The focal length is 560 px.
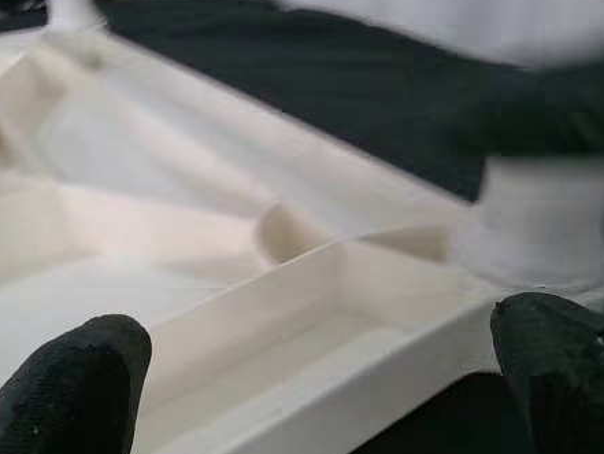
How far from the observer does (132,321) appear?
0.312 feet

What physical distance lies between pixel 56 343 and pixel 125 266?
16.8 centimetres

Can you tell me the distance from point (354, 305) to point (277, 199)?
61mm

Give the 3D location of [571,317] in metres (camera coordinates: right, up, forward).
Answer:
(0.040, -0.014, 0.084)

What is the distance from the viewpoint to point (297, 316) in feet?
0.671

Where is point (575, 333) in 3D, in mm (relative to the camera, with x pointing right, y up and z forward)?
(39, -15, 80)

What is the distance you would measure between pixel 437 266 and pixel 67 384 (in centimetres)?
14.5

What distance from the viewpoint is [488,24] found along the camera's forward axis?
0.527 m

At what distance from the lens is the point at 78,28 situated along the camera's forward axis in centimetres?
45.1

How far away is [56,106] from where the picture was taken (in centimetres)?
36.1

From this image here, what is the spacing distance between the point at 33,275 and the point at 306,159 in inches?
5.36

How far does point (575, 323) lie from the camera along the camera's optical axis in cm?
8.2

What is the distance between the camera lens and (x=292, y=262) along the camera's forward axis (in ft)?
0.645

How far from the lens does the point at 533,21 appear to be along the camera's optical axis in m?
0.486

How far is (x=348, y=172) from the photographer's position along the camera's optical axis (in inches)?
10.17

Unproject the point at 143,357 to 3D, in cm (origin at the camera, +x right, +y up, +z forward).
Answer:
(-2.7, -2.2, 9.3)
